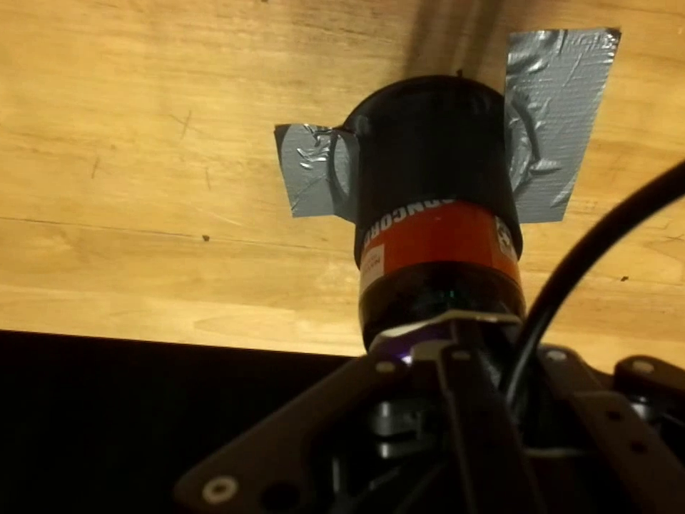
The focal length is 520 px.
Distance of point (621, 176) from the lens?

29.6 cm.

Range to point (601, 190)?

30.6 cm.

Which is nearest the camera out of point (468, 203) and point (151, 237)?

Point (468, 203).

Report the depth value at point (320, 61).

25.3 cm.

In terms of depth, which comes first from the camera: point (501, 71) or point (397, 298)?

Point (397, 298).

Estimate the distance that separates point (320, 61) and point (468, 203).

10.1 cm.

